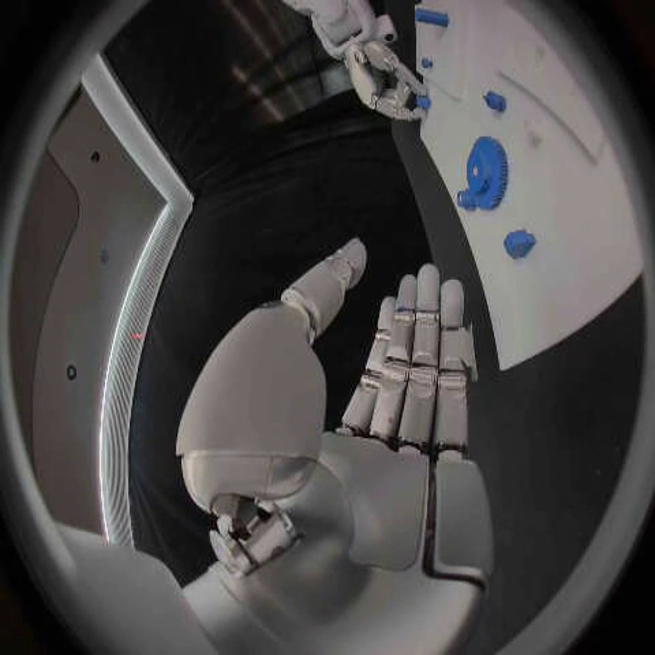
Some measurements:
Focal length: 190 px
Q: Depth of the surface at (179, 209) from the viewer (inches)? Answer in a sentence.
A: I'd estimate 52.8 inches.
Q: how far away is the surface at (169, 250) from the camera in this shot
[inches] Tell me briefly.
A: 51.2 inches from the camera.
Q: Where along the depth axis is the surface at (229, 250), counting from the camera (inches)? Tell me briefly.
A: 42.7 inches, roughly.
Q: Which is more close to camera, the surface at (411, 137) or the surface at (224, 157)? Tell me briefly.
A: Going with the surface at (411, 137).
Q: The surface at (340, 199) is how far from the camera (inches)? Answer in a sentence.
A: The surface at (340, 199) sits about 38.0 inches away.
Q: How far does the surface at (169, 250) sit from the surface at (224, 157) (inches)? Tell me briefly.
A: Roughly 33.9 inches in a straight line.
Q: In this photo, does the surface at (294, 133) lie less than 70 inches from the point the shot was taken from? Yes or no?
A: yes
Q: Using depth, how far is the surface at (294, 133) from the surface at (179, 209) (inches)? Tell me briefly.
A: 50.3 inches
